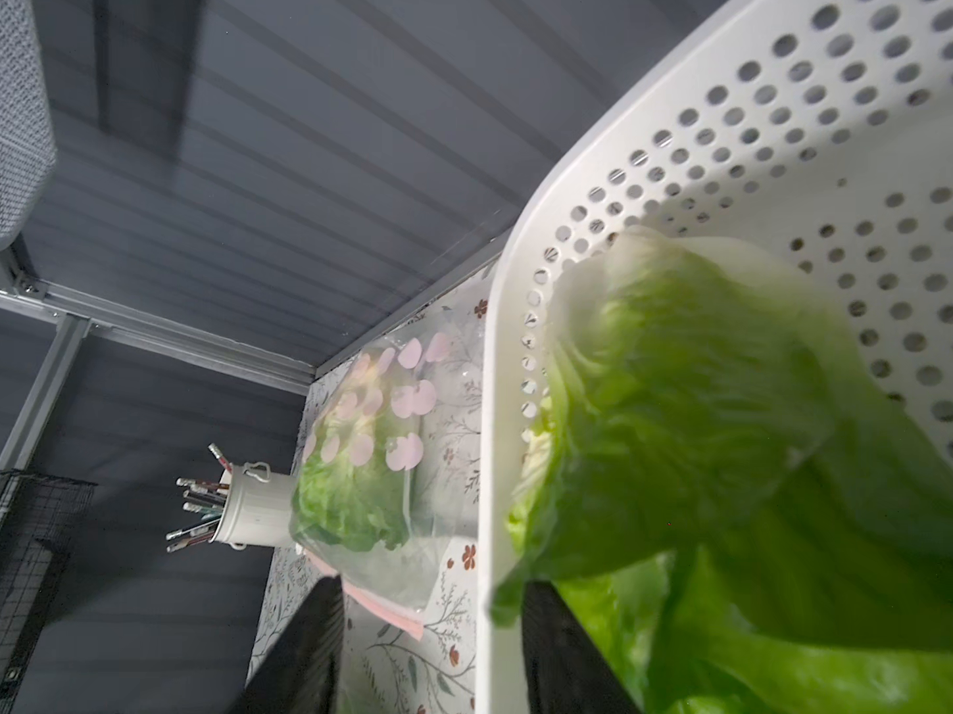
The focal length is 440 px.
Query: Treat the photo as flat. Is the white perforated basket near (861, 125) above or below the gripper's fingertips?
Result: Above
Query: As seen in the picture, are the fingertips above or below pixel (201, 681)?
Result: Above
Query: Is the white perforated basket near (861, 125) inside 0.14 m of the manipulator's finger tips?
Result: No
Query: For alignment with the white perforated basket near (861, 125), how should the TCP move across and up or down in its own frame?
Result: 0.160 m right and 0.084 m up
